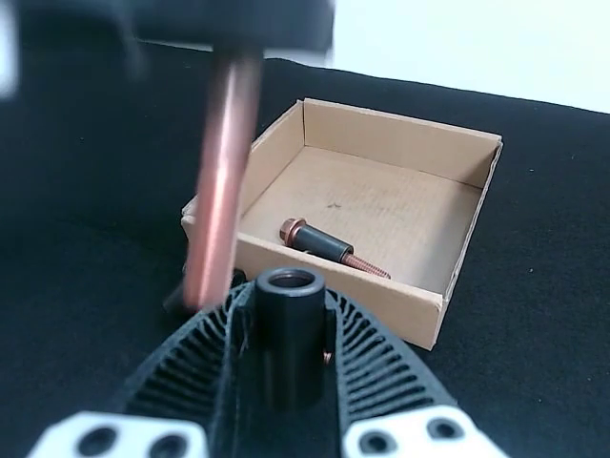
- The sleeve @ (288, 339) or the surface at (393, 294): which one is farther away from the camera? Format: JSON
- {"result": "surface at (393, 294)"}
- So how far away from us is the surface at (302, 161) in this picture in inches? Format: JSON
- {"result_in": 13.5}
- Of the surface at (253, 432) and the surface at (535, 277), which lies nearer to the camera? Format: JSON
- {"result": "surface at (253, 432)"}
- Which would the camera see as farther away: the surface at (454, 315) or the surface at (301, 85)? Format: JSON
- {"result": "surface at (301, 85)"}
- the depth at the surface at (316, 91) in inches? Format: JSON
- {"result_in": 17.0}
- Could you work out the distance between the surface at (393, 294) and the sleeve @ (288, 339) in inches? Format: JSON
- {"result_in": 3.8}
